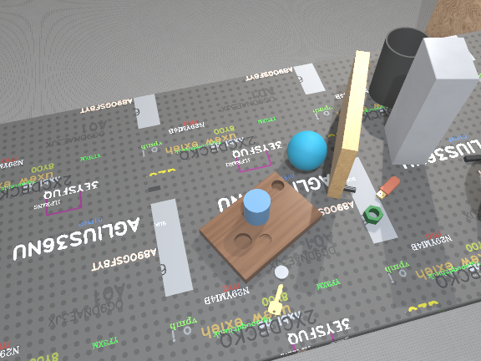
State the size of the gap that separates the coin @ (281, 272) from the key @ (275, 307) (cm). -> 0.8 cm.
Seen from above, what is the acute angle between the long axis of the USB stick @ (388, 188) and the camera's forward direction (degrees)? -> 48 deg.
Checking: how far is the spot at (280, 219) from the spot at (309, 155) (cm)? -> 11.4 cm.
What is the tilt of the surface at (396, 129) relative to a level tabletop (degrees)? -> 90 deg.
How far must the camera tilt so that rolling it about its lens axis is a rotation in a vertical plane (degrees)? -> 57 deg.
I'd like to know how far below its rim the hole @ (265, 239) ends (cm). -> 0.3 cm.
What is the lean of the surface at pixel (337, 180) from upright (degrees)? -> 0 deg.
